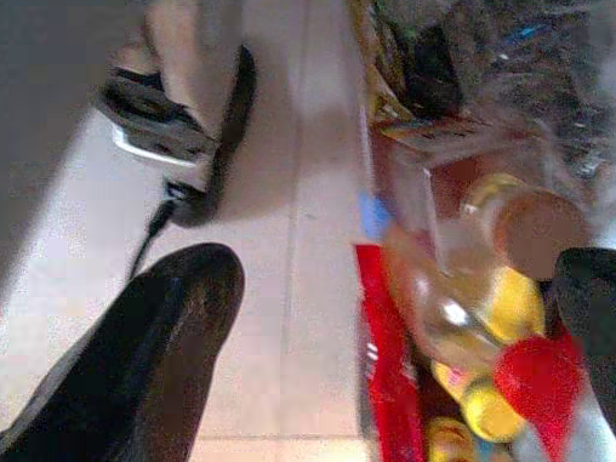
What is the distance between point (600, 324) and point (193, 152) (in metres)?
0.299

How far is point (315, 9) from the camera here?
0.571 metres

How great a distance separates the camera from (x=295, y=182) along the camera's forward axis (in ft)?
2.027

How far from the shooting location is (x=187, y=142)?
32.4cm

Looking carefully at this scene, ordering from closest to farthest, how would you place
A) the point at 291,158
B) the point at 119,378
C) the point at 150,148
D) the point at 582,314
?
the point at 119,378 → the point at 582,314 → the point at 150,148 → the point at 291,158

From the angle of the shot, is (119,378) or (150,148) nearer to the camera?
(119,378)

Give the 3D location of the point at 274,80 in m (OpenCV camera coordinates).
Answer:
(-0.040, -0.180, 0.585)

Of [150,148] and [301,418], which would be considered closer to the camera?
[150,148]

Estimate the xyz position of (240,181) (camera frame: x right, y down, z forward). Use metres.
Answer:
(-0.083, -0.062, 0.608)

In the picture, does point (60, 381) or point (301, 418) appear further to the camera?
point (301, 418)

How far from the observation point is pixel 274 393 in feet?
2.308

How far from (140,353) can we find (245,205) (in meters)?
0.560

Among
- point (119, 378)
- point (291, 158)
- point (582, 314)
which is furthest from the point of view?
point (291, 158)

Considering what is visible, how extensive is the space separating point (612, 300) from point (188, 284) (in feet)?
0.228

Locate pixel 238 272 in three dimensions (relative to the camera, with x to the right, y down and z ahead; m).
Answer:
(-0.014, 0.008, 0.097)

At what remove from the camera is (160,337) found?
0.066 m

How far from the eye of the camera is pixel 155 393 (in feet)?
0.206

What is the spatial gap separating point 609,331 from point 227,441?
0.720 metres

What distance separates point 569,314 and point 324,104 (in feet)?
1.732

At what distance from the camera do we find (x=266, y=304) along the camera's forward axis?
0.655 m

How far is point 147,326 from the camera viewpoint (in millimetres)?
67

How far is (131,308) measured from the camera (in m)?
0.070
